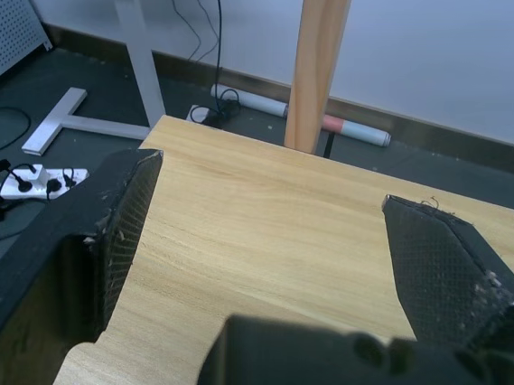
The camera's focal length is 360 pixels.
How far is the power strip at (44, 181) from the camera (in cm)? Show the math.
Actual size ≈ 10.6 cm
Edge pixels: (44, 168), (44, 199)
Apparent size = 199 − 168 = 31 px
Distance from the camera = focal length × actual size / apparent size = 360 × 10.6 / 31 = 123.1 cm
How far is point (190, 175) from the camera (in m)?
0.276
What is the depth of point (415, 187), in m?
0.237
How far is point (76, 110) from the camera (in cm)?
135.0
